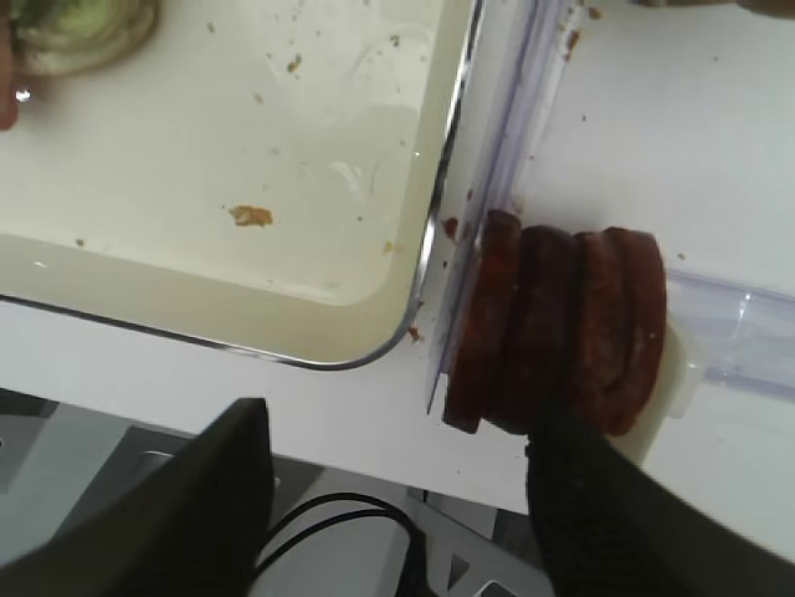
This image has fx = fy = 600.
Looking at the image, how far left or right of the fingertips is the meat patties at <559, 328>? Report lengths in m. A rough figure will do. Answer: 0.04 metres right
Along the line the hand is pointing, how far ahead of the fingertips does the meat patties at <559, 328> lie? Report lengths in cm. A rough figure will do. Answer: 3 centimetres
